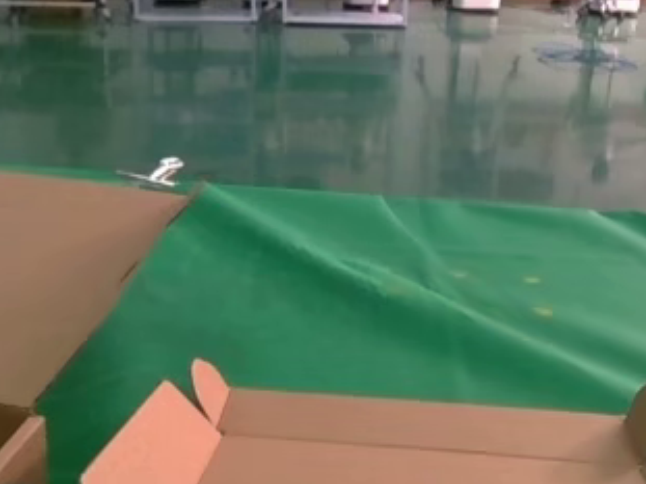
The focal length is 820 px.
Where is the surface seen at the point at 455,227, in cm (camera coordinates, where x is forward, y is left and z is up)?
(78.3, -12.6, 1.5)

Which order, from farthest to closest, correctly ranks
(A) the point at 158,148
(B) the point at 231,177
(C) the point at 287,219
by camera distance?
(A) the point at 158,148 → (B) the point at 231,177 → (C) the point at 287,219

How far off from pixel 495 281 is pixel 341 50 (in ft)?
13.269

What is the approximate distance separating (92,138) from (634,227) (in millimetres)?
2624

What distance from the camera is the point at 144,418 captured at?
1.290 feet

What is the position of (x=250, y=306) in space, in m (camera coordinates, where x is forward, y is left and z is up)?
(0.622, 0.056, -0.048)

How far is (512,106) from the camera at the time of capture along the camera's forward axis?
3.696 meters

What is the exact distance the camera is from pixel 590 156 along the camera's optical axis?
3125 millimetres

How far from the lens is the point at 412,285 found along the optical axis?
65.3 centimetres

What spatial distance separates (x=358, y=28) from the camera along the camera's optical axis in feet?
16.729

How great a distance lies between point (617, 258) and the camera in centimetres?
73.3

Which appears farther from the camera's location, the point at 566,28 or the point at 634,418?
the point at 566,28

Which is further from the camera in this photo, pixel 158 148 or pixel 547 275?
pixel 158 148

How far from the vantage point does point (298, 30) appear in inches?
199.71

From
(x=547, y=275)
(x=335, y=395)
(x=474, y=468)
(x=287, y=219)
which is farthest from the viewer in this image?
(x=287, y=219)

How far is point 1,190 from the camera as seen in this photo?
590mm

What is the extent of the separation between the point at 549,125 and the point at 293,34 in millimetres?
2035

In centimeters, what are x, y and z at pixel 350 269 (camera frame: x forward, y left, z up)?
(67.0, -2.1, -2.1)

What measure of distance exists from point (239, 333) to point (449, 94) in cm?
340.2

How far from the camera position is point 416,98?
12.272ft

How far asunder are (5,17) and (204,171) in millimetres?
3176

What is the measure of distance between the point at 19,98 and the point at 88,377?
10.863ft

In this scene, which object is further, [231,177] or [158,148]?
[158,148]
